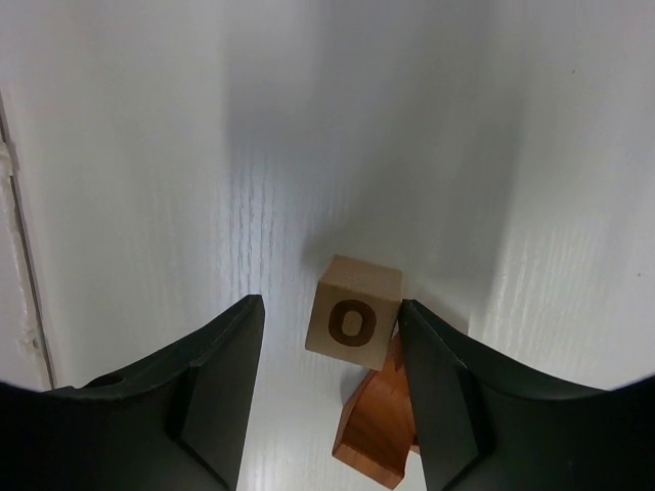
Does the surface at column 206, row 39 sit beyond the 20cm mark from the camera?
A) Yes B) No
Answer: B)
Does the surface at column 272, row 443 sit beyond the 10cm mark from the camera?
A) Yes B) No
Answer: A)
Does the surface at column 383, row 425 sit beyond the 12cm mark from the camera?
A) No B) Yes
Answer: B)
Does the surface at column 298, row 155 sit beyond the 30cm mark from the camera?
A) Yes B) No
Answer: B)
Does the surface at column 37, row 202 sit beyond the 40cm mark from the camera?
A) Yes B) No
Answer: B)
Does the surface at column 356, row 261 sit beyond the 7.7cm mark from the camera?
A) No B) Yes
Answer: B)
